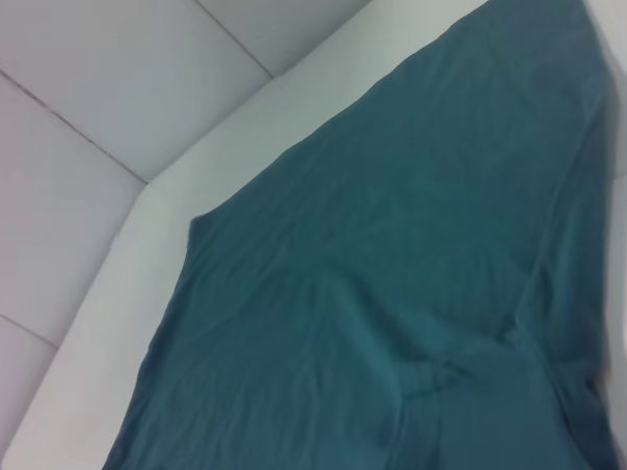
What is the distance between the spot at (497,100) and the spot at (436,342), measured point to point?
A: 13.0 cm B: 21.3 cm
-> B: 21.3 cm
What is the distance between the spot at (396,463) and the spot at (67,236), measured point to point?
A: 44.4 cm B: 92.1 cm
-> B: 92.1 cm
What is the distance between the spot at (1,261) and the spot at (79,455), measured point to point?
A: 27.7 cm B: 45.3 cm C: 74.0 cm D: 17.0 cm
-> B: 45.3 cm
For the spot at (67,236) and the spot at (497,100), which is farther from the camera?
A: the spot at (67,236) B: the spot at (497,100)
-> A: the spot at (67,236)
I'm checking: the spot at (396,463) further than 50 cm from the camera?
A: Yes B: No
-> B: No
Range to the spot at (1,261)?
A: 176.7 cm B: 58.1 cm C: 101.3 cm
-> C: 101.3 cm
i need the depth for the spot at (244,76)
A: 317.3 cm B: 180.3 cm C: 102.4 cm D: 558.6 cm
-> C: 102.4 cm
